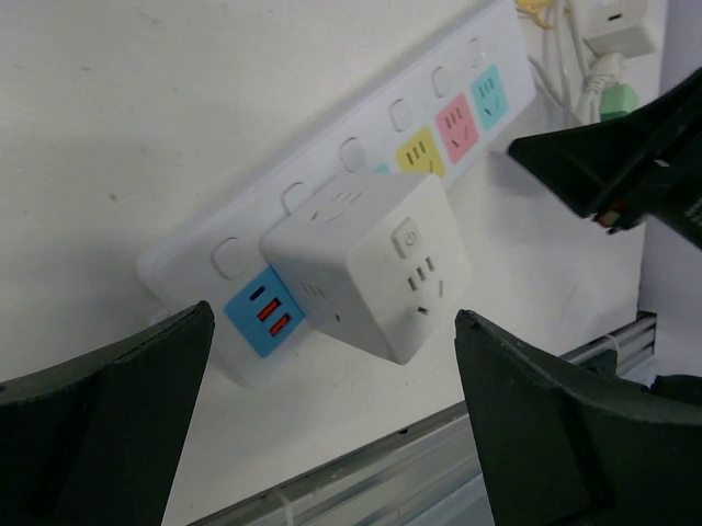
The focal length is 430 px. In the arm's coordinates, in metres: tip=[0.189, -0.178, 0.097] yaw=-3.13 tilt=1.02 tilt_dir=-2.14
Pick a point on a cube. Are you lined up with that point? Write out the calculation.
Cube: pixel (378, 269)
Spot straight below the gripper: (249, 295)
Gap right in the picture ≈ 0.020 m
Gap up in the picture ≈ 0.016 m
Picture right, in the arm's axes = (cos(yaw), sin(yaw)) = (cos(-3.13), sin(-3.13)) = (-1.000, -0.012)
Picture up, in the arm's axes = (-sin(yaw), cos(yaw)) = (0.012, -1.000)
Move = gap right * picture right + gap up * picture up = 0.020 * (-1.000, -0.012) + 0.016 * (0.012, -1.000) = (-0.020, -0.016) m
Goal = tip + move = (0.189, -0.178) + (-0.020, -0.016) = (0.169, -0.194) m
Distance to move = sqrt((-0.020)^2 + (-0.016)^2) = 0.026 m
Lined up (within 0.02 m)? 0.026 >= 0.02, so no
